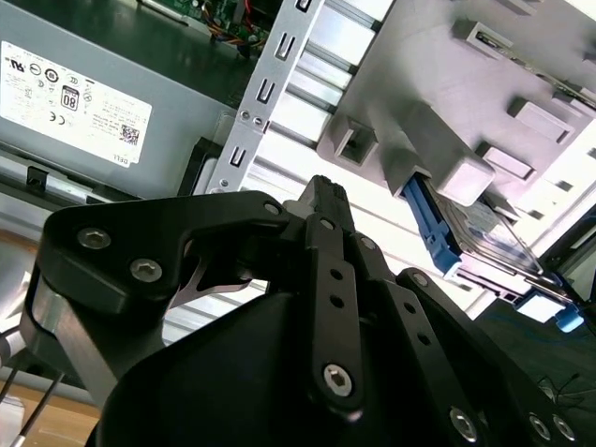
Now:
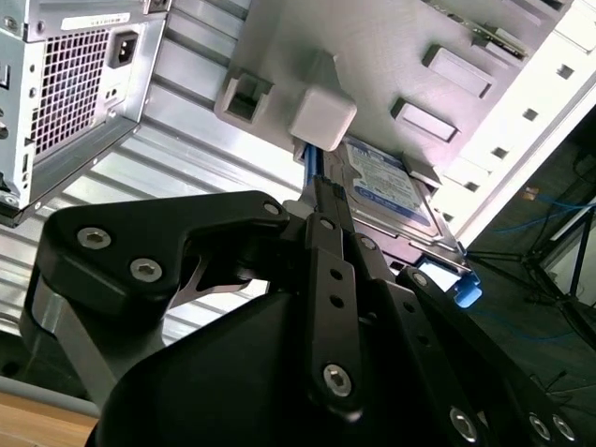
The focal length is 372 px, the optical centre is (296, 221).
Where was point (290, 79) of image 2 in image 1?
[388, 124]
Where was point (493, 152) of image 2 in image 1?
[557, 184]
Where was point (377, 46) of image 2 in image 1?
[469, 98]
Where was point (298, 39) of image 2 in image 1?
[400, 92]
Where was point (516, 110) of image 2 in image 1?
[583, 150]
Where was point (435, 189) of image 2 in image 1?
[514, 222]
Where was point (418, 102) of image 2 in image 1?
[501, 146]
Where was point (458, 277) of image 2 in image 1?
[563, 307]
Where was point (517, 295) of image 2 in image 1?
hidden
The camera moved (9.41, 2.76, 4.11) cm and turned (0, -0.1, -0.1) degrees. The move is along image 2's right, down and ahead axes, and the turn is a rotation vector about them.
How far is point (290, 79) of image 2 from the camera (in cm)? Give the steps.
Same point in image 1: (388, 124)
Lens distortion: small
Without the rotation = (388, 124) rotated by (0, 0.1, 0.1) degrees = (389, 124)
Shift in x = 389 - 290 = 99 px
Pixels from centre = 389 - 296 = 93 px
Depth = (focal length * move right - pixels from centre * move ahead) / shift = (372 * 9.41 - 93 * 4.11) / 99 = (3500.52 - 382.23) / 99 = 3118.29 / 99 = 31.5 cm
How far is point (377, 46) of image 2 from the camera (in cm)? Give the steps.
Same point in image 1: (469, 98)
Lens distortion: small
Without the rotation = (469, 98) rotated by (0, 0.1, 0.1) degrees = (470, 98)
Shift in x = 470 - 377 = 93 px
Pixels from centre = 470 - 296 = 174 px
Depth = (focal length * move right - pixels from centre * move ahead) / shift = (372 * 9.41 - 174 * 4.11) / 93 = (3500.52 - 715.14) / 93 = 2785.38 / 93 = 30.0 cm
